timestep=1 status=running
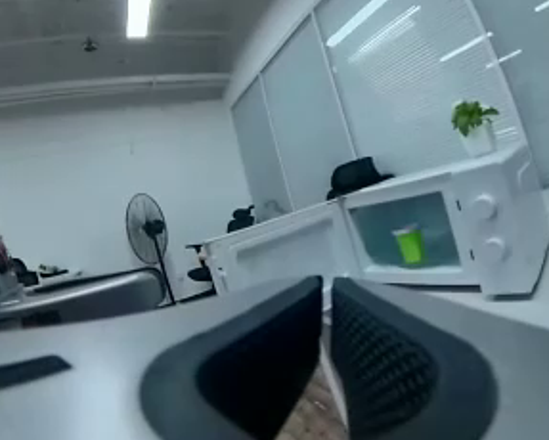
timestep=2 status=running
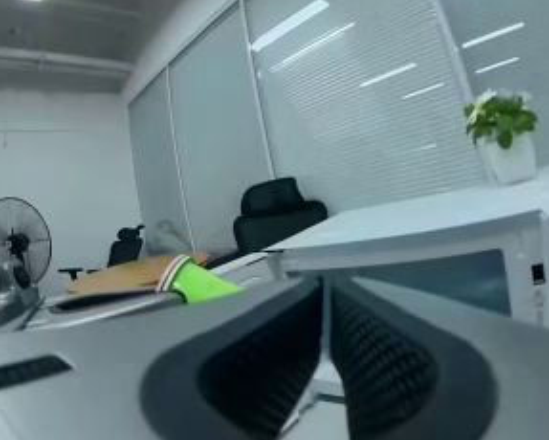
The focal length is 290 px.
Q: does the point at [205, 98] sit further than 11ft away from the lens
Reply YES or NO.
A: NO
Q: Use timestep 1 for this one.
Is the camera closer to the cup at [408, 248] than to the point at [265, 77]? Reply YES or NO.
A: YES
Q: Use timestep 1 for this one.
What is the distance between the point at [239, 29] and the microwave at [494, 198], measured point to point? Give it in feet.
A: 11.1
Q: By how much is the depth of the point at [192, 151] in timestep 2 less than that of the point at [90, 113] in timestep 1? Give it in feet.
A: 3.7
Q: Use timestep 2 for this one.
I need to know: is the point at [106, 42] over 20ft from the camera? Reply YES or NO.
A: NO
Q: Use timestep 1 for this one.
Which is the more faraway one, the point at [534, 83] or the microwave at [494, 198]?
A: point at [534, 83]
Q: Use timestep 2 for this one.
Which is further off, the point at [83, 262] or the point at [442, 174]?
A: point at [83, 262]
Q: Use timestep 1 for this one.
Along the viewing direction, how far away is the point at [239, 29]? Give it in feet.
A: 9.4
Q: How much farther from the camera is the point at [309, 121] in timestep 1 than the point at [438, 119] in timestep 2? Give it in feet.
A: 4.2
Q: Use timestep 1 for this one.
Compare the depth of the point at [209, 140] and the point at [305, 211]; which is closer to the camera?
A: point at [305, 211]
